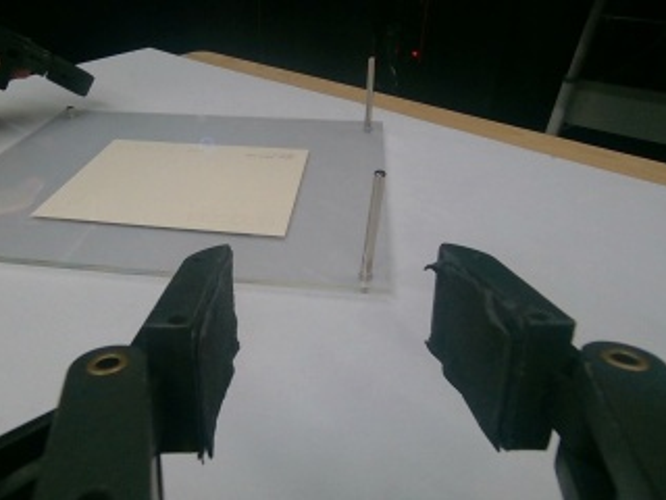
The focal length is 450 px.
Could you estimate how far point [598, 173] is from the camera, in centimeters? 39.6 centimeters.
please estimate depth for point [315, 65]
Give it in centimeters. 171.2 centimeters.
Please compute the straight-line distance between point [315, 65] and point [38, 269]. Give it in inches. 63.8 inches.
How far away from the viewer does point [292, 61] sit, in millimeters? 1696 millimeters.
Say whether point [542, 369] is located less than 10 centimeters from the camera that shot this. Yep.
